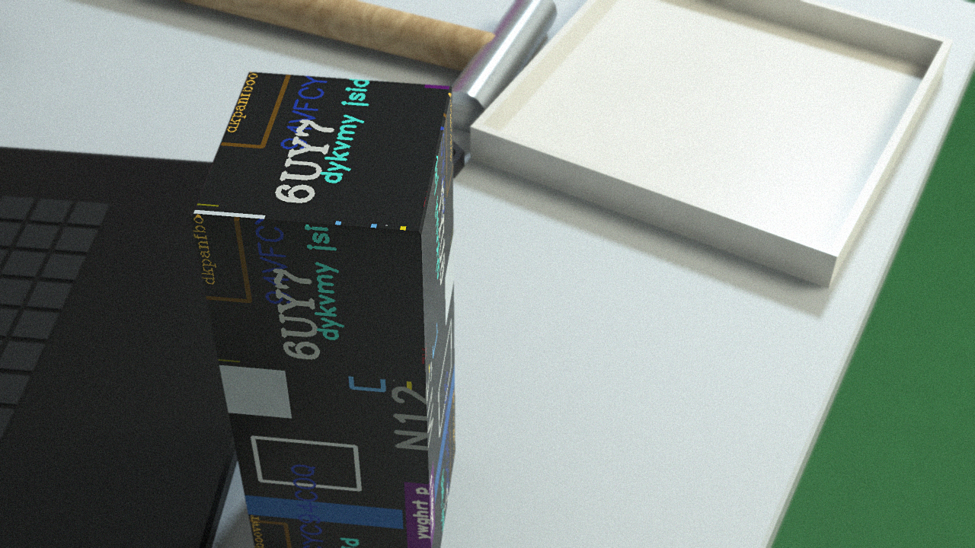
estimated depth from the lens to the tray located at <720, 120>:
723 mm
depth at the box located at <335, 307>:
400 mm
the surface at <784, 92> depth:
742 mm
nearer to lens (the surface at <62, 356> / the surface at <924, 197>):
the surface at <62, 356>
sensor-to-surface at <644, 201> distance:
658 mm
